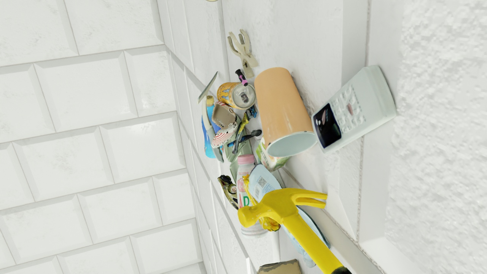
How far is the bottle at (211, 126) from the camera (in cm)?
114.9
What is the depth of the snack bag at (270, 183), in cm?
61.6
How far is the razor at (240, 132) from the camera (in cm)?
79.7
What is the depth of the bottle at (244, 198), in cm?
84.0
